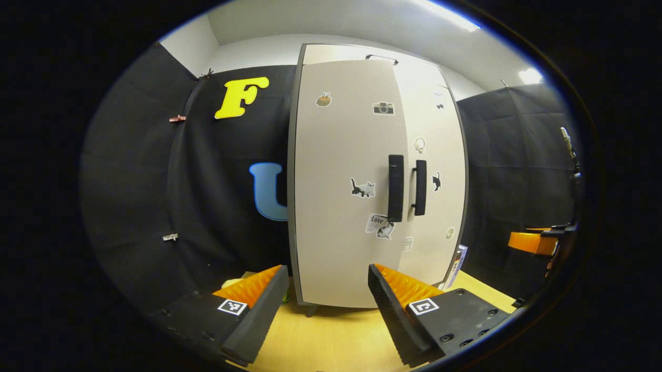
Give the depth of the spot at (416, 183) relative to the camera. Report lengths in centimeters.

About 34.0 centimeters.

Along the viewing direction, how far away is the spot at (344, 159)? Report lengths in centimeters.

Close to 35.3 centimeters.

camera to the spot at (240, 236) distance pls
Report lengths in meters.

Roughly 0.720 meters.

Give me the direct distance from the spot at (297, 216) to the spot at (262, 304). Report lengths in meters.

The distance is about 0.303 meters.

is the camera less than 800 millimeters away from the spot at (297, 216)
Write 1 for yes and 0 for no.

1

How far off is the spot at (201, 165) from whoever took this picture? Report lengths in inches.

I'd estimate 25.9 inches.

